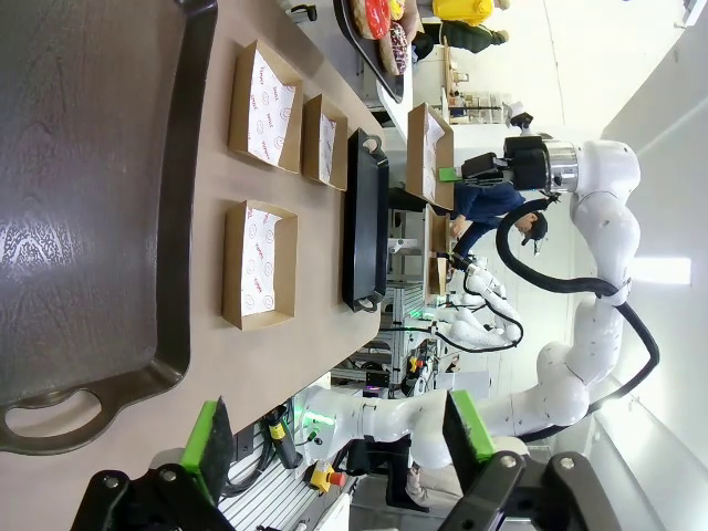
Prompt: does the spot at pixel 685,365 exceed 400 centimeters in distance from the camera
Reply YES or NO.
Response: NO

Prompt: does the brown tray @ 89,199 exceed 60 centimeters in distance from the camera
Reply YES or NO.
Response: NO

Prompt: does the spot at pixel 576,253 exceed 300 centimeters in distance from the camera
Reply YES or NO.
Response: YES

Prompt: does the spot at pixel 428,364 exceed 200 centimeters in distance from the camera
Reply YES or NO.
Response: YES

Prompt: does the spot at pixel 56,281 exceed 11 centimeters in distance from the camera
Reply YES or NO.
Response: YES

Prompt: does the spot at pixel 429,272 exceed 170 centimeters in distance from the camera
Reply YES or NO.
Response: YES

